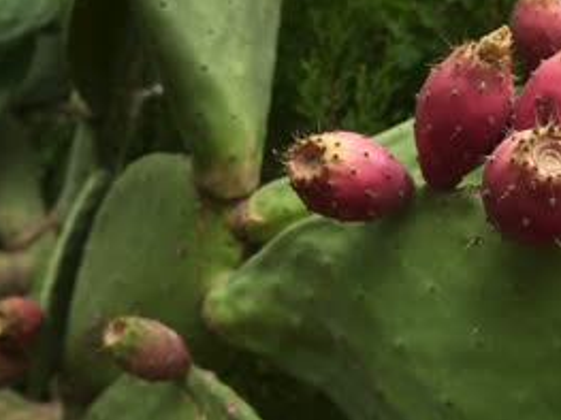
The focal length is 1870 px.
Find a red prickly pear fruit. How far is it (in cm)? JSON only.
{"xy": [463, 109], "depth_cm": 83.3}
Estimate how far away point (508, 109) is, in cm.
84.0
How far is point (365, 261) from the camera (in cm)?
89.2
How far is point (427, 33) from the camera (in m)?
1.250
